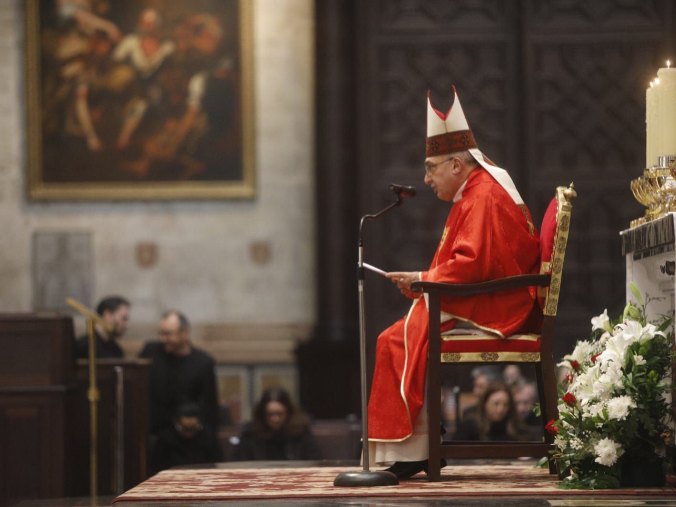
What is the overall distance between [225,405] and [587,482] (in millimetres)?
11477

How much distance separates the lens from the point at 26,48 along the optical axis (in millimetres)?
21520

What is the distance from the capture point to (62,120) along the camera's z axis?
21596 mm

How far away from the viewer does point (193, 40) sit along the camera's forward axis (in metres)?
21.5

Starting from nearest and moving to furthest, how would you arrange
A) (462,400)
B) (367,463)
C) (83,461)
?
(367,463) < (83,461) < (462,400)

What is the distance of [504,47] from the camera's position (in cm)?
2030

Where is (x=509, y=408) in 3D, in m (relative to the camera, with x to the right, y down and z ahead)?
(1.12, 1.01, 13.86)

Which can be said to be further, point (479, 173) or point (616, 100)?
point (616, 100)

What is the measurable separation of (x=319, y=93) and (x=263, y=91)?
2.83 ft

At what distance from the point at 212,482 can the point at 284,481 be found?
33 centimetres

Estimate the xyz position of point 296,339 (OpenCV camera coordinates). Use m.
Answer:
(-0.41, 0.86, 21.30)

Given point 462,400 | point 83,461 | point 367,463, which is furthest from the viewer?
point 462,400

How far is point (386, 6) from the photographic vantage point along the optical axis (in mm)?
20388

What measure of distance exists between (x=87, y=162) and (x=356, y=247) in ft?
9.92

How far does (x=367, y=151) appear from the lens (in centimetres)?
2031

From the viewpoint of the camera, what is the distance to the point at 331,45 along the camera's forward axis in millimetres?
20688

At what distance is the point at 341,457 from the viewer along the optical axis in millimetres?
15945

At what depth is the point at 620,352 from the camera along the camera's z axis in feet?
27.9

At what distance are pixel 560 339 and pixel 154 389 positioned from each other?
484cm

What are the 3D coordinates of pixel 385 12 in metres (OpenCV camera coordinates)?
(0.46, -2.31, 20.37)

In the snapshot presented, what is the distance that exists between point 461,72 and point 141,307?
13.4 feet

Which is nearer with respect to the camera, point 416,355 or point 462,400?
point 416,355

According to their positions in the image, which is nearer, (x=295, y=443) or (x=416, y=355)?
(x=416, y=355)
